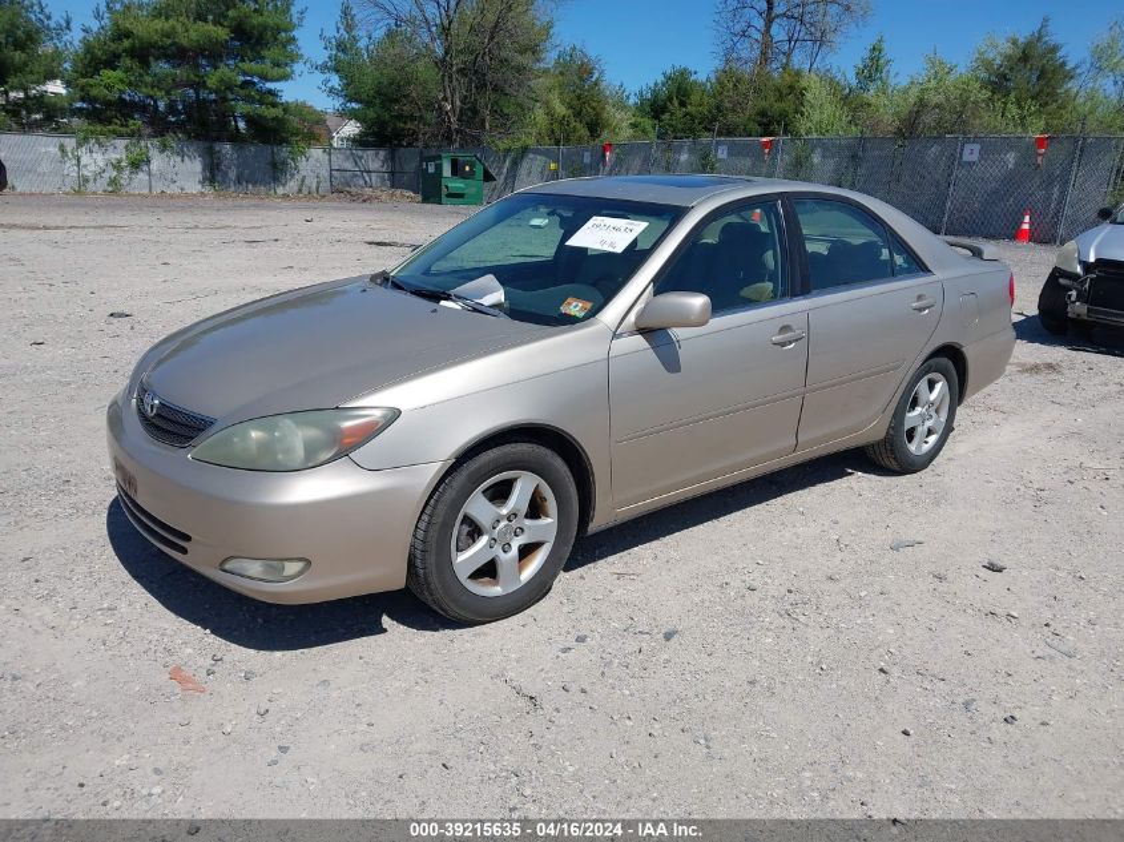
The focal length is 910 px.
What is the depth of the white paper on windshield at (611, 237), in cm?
418.4
